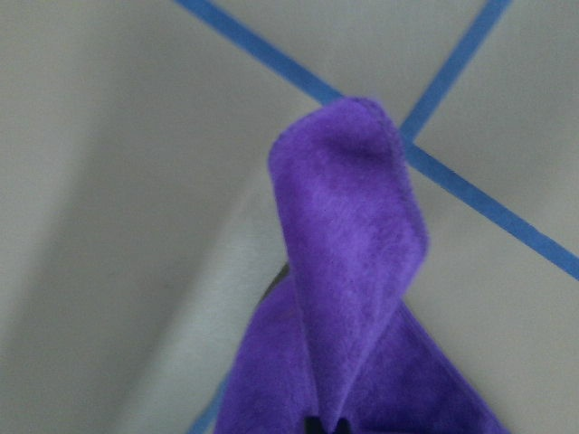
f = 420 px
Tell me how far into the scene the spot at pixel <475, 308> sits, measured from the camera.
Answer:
0.238 m
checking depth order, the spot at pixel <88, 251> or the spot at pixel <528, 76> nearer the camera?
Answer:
The spot at pixel <528, 76>
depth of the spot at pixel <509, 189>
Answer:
0.222 m
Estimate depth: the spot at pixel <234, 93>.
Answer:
0.217 m
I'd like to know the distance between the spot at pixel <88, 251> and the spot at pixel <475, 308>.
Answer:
0.224 m
